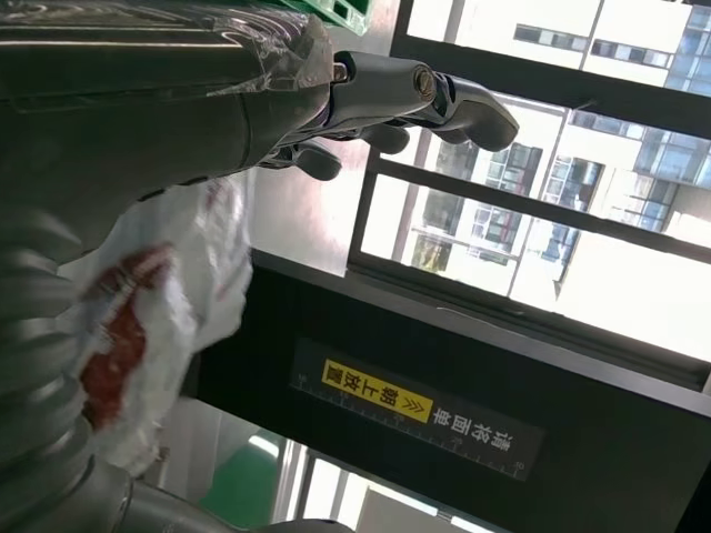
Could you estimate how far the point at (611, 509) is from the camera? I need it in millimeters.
308 millimeters
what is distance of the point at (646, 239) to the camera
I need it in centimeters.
188.6 centimeters
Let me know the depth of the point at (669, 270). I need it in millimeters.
1870 millimeters
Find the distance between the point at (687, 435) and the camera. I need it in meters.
0.281 meters
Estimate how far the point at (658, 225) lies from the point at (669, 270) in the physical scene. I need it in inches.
7.5 inches
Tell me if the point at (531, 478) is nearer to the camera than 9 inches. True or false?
False
